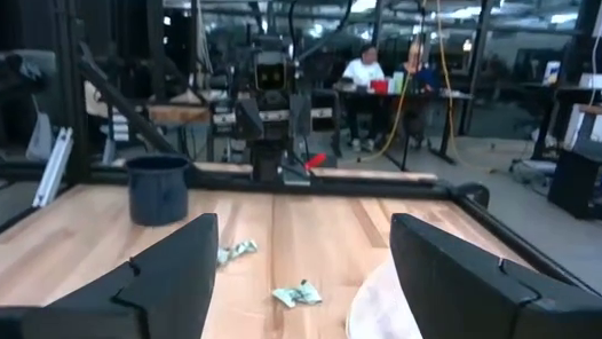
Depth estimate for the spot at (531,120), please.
~4.5 m
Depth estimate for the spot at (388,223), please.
~0.6 m
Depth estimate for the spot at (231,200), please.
~0.7 m
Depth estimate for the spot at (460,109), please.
~4.5 m
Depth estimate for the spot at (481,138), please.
~4.6 m
